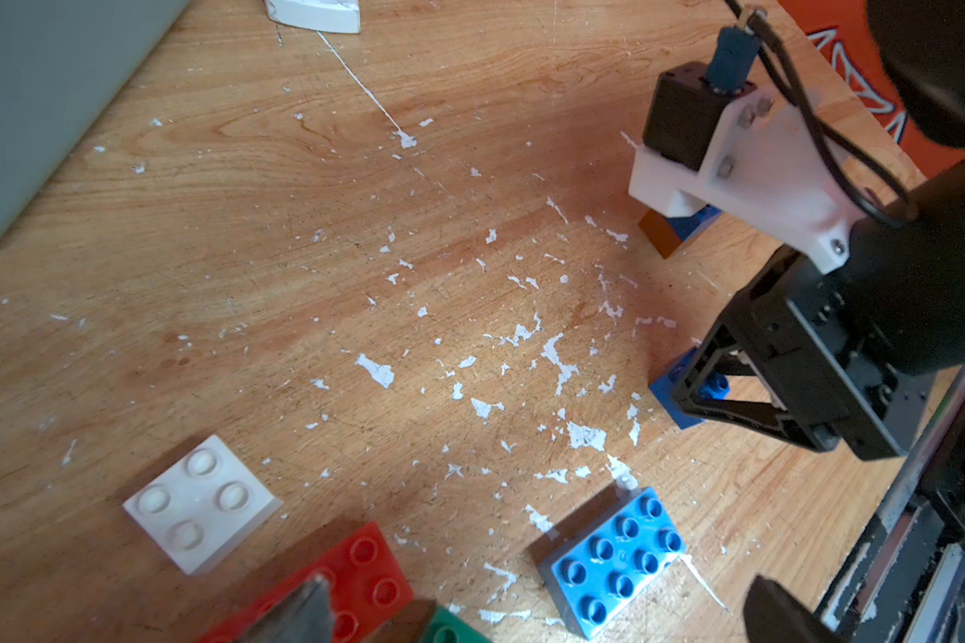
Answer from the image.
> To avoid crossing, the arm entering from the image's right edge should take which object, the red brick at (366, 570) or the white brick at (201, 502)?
The red brick.
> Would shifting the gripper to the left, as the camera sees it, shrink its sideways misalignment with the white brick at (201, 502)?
Yes.
